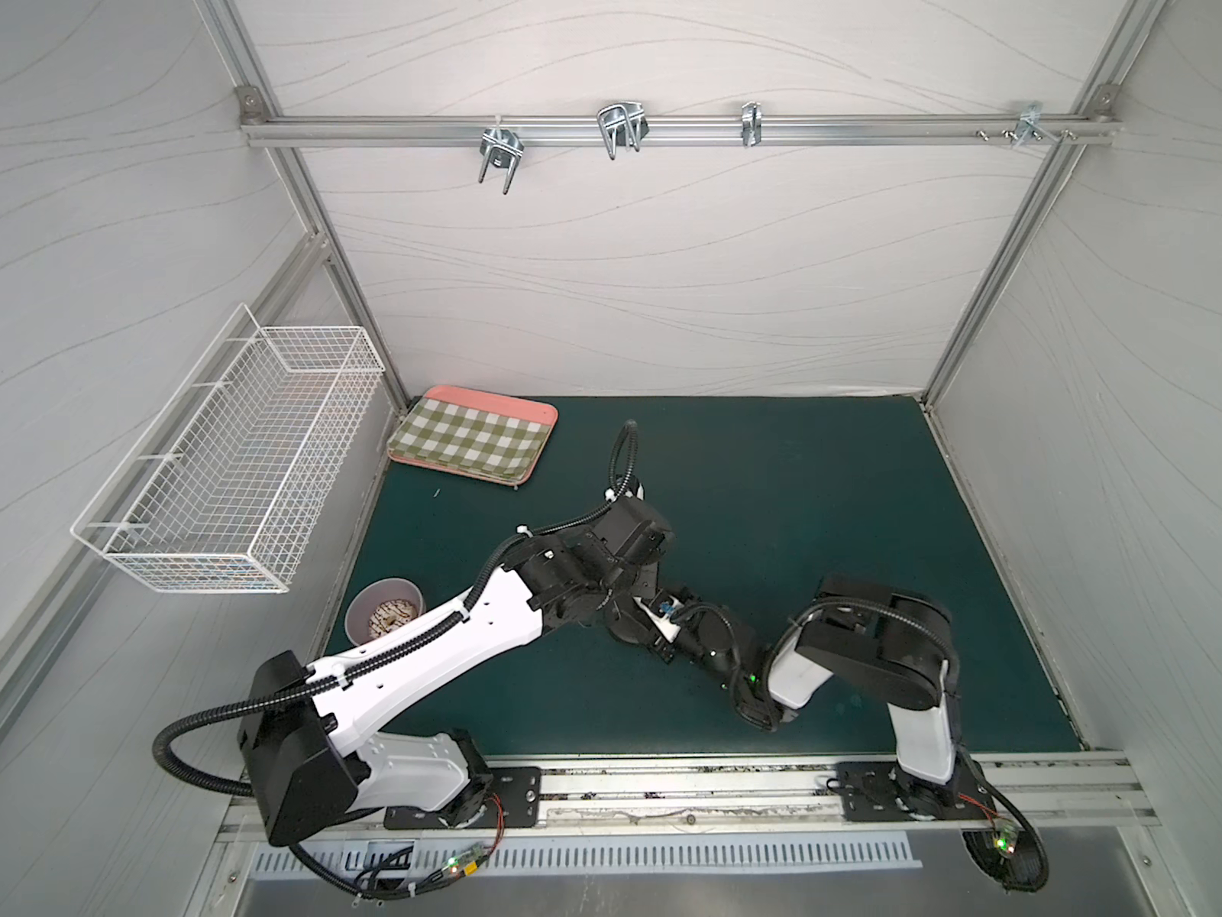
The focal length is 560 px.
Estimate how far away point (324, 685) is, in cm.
41.1
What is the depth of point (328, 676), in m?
0.417
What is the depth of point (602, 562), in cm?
56.9
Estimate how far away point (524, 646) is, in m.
0.515
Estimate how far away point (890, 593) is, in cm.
54.9
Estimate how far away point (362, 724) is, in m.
0.414
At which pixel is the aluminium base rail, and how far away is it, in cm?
(578, 796), 76.9 cm
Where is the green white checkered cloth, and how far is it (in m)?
(454, 437), 1.162 m
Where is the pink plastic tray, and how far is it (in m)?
(472, 400), 1.232 m
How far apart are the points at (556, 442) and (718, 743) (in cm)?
65.1
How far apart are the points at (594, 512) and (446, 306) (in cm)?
69.7
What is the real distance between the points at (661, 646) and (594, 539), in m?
0.296
